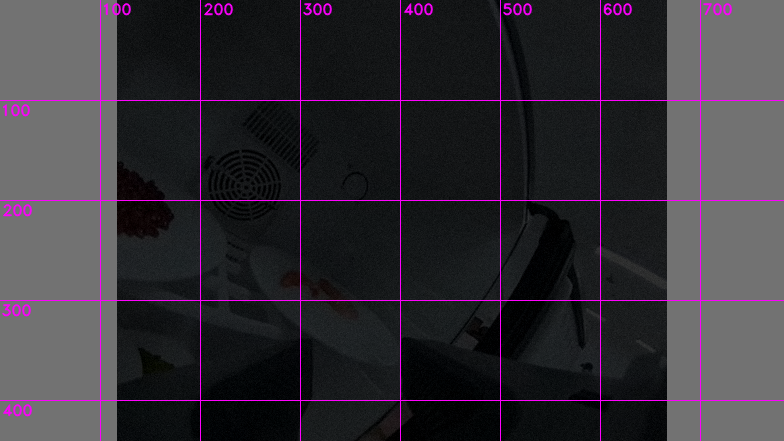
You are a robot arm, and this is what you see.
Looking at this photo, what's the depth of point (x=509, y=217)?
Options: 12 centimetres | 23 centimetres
23 centimetres
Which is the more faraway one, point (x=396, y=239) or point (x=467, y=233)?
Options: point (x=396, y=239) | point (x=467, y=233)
point (x=396, y=239)
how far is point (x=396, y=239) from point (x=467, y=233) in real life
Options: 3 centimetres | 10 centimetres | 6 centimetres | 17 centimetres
10 centimetres
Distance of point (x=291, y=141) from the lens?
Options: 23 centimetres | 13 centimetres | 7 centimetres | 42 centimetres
23 centimetres
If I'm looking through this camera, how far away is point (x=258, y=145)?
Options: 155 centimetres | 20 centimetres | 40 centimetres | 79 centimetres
20 centimetres
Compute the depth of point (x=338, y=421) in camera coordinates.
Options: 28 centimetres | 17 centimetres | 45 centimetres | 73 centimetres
17 centimetres
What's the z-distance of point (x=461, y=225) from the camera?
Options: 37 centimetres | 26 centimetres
26 centimetres
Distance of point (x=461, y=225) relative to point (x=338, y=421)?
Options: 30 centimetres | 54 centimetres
30 centimetres
